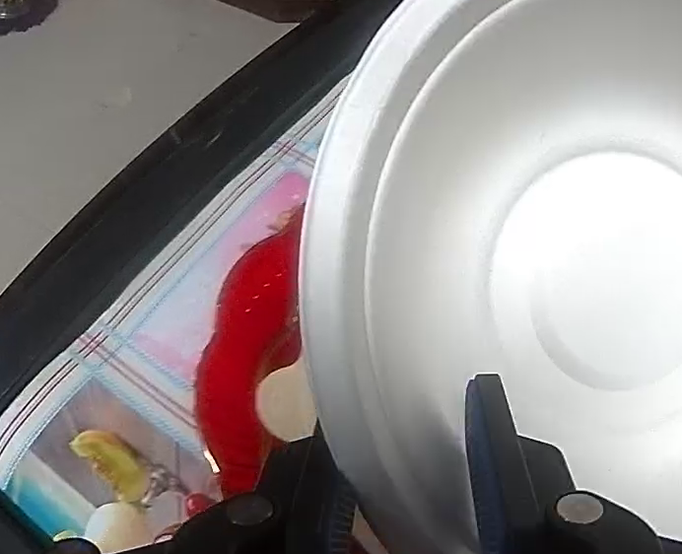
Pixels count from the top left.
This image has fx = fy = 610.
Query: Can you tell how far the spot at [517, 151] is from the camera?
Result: about 12.7 centimetres
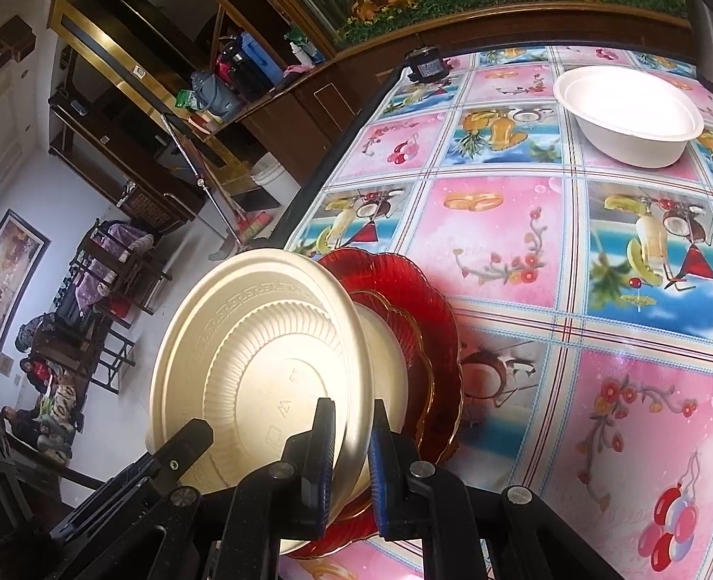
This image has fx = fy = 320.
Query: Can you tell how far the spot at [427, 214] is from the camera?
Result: about 27.7 centimetres
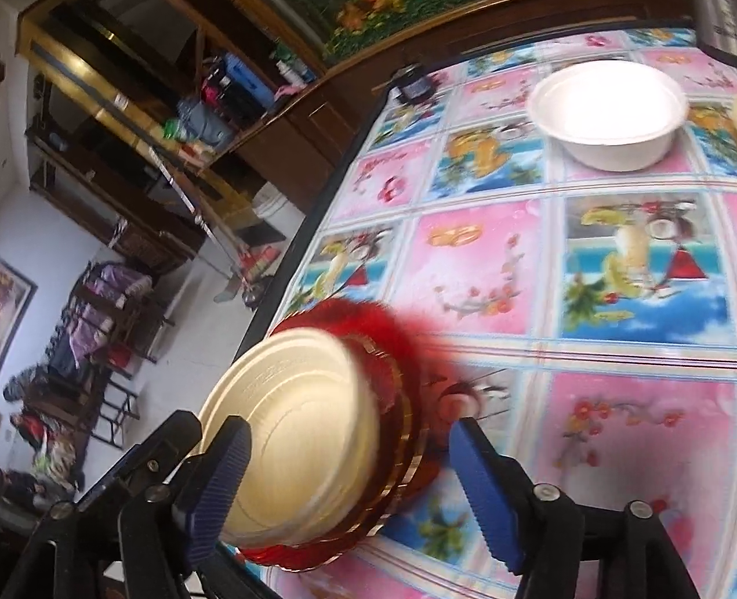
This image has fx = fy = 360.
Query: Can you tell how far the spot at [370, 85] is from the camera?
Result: about 127.7 centimetres
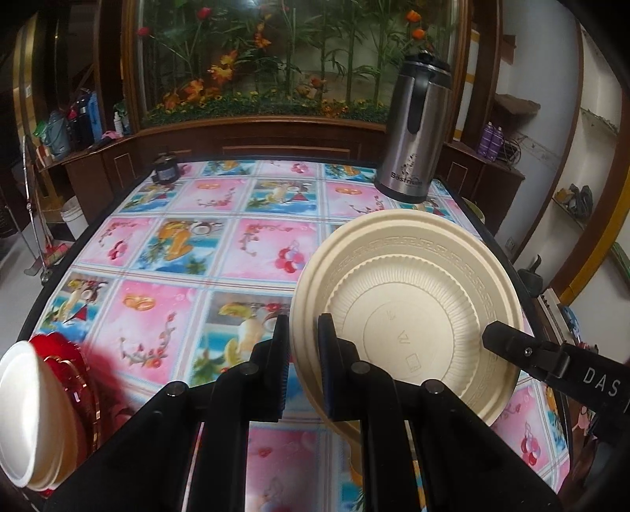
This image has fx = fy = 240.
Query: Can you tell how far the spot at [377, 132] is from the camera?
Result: about 110.0 centimetres
